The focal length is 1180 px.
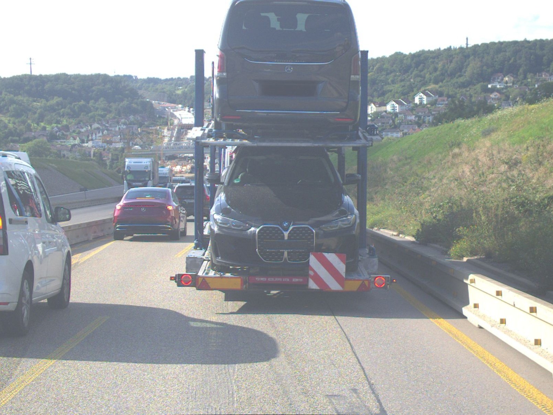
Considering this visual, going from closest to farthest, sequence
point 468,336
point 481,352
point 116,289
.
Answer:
point 481,352 → point 468,336 → point 116,289

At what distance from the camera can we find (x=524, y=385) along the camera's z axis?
9.02 metres

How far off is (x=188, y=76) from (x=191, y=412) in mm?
6889

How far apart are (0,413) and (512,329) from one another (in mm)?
5519

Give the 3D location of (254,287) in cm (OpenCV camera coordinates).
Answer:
(-25, 91, 1360)

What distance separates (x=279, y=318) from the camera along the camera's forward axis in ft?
44.4

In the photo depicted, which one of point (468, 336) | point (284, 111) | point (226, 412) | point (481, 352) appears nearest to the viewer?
point (226, 412)

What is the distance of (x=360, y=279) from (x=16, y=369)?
15.4 ft

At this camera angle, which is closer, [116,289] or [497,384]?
[497,384]

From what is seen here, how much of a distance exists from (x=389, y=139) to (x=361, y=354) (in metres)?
4.44

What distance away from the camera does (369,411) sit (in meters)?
8.15

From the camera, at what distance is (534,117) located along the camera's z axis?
65824mm

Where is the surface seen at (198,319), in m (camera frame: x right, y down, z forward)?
(-0.88, 1.26, 13.52)

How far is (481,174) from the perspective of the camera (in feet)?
173

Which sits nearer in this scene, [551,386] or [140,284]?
[551,386]

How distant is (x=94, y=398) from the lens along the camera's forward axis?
8417 millimetres

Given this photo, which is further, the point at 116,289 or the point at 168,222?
the point at 168,222

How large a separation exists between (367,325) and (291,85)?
314cm

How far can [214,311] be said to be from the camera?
14301 mm

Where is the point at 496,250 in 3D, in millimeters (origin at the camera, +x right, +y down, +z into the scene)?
(4176, 821, 22592)

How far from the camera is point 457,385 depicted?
9.05m

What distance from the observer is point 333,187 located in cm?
1441

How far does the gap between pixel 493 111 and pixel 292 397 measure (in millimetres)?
72803
